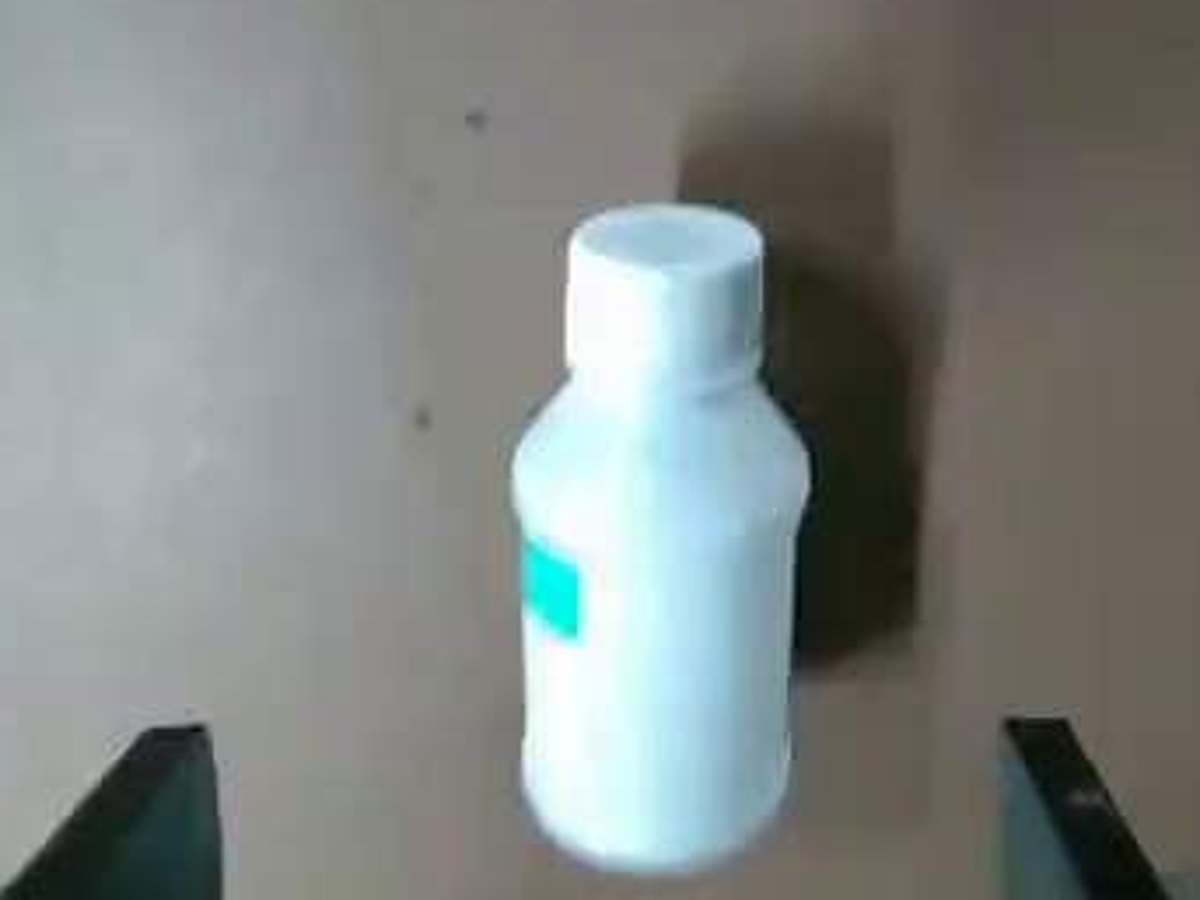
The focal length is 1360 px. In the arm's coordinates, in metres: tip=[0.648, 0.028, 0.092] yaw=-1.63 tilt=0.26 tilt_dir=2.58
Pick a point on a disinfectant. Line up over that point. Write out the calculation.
Disinfectant: at (662, 625)
Where the gripper would land: (672, 542)
Offset right in the picture: about -0.002 m
Offset up in the picture: about -0.014 m
Picture right, in the arm's axes = (cos(yaw), sin(yaw)) = (cos(-1.63), sin(-1.63)) = (-0.059, -0.998)
Picture up, in the arm's axes = (-sin(yaw), cos(yaw)) = (0.998, -0.059)
Move = offset right * picture right + offset up * picture up = -0.002 * (-0.059, -0.998) + (-0.014) * (0.998, -0.059) = (-0.014, 0.003) m
Target = tip + move = (0.648, 0.028) + (-0.014, 0.003) = (0.634, 0.031) m
Length of the move = sqrt((-0.014)^2 + 0.003^2) = 0.014 m
Lined up before the move (within 0.02 m)? 0.014 < 0.02, so yes
